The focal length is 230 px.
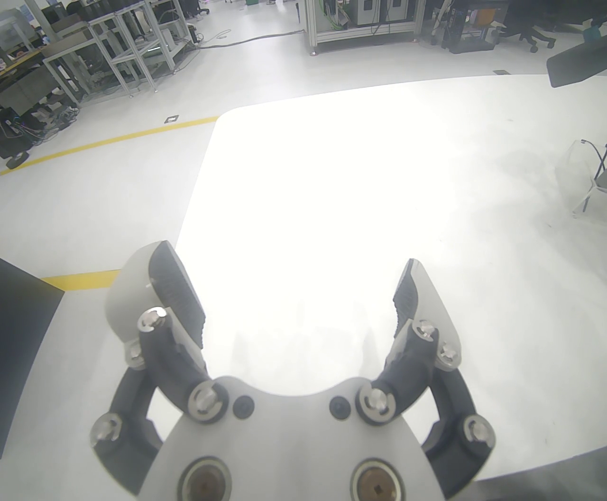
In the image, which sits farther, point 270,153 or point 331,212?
point 270,153

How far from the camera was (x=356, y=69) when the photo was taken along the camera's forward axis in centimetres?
212.0

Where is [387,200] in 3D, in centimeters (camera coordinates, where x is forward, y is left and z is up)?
(28.1, -11.5, 6.1)

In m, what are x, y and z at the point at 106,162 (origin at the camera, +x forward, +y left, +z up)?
(1.876, 1.632, 0.750)

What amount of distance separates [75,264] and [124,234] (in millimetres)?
335

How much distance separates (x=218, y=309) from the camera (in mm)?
227

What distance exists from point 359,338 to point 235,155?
1.104 ft

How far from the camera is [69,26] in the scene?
84.89 inches

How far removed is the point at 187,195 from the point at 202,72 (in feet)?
7.513

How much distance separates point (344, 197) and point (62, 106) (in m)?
4.513

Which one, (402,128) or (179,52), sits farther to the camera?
(179,52)

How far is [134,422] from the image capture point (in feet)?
0.207

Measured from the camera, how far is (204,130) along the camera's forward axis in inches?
74.80

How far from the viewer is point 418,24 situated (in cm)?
222.0

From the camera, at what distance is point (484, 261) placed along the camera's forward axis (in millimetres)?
219

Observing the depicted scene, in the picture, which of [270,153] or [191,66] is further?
[191,66]

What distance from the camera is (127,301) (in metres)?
0.079
